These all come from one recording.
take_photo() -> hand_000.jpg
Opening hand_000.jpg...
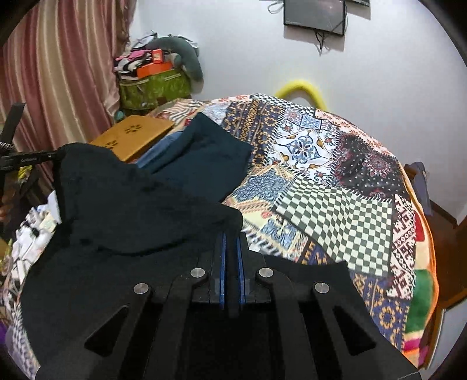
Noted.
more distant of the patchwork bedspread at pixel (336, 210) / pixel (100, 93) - Pixel (100, 93).
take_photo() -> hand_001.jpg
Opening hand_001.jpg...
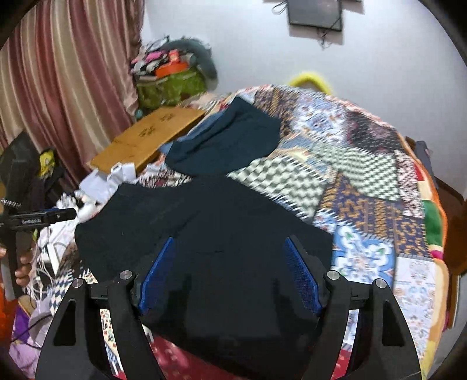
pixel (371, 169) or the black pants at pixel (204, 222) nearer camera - The black pants at pixel (204, 222).
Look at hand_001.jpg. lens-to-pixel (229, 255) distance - 193 millimeters.
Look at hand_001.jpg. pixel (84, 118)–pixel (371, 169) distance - 1845 millimeters.
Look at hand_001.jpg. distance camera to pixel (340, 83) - 989 millimeters.
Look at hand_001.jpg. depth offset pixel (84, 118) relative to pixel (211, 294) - 912 millimeters.
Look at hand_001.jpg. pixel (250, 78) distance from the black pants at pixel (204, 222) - 1556 millimeters.
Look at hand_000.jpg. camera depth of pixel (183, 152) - 418 millimeters.
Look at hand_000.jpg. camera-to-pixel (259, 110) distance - 544 millimeters.
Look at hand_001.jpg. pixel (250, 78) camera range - 1355 millimeters.
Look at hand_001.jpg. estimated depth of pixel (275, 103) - 619 millimeters.
